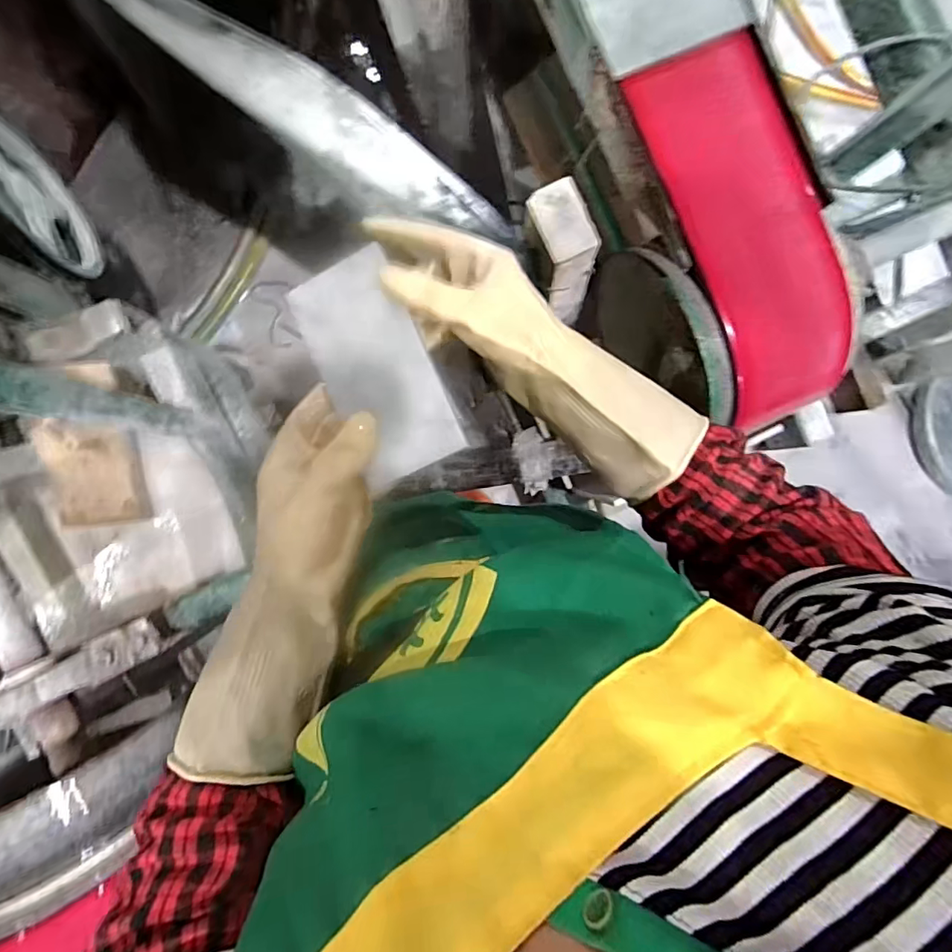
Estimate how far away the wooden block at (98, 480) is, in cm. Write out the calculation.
Endpoints: (31, 422), (153, 515)
True size: about 22.8 cm
Apparent size = sqrt((153 - 31)^2 + (515 - 422)^2) = 153 px
Focal length: about 530 px
Depth = focal length * true size / apparent size = 530 * 22.8 / 153 = 79.0 cm
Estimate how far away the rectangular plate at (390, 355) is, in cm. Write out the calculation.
Endpoints: (326, 269), (429, 466)
True size: about 15.1 cm
Apparent size = sqrt((429 - 326)^2 + (466 - 269)^2) = 222 px
Depth = focal length * true size / apparent size = 530 * 15.1 / 222 = 36.0 cm
